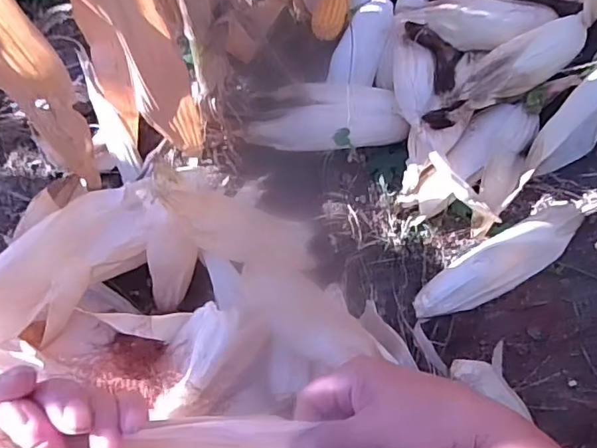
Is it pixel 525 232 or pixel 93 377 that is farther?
pixel 525 232

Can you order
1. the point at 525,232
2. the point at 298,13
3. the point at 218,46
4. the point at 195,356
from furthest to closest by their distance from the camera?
the point at 298,13
the point at 525,232
the point at 218,46
the point at 195,356

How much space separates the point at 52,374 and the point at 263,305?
214 millimetres

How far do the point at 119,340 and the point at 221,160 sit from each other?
266mm

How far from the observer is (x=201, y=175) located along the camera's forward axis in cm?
69.5

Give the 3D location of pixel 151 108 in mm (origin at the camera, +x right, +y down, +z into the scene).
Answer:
(-152, -121, 578)

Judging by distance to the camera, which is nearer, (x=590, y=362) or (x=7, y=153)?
(x=590, y=362)

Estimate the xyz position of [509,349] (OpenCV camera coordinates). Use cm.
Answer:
(27.0, 16.0, 64.6)

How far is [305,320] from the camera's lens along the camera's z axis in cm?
57.7

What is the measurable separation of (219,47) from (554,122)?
43.4 cm

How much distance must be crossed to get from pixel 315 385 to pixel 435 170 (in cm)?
42.9

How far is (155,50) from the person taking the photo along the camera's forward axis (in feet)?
1.692

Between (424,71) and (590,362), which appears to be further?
(424,71)

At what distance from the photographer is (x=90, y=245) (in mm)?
608

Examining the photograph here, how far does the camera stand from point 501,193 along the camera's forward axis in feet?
2.283

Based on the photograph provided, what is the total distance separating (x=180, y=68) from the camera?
1.795 ft

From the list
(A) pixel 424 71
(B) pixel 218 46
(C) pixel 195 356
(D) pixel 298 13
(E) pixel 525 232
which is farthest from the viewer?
(D) pixel 298 13

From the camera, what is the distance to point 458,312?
66.6cm

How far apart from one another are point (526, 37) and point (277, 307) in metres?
0.482

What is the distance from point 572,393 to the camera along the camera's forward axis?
2.013 ft

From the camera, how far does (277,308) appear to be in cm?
57.3

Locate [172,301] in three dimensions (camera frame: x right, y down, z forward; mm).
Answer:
(-148, 94, 644)

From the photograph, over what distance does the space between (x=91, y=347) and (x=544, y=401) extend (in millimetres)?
530
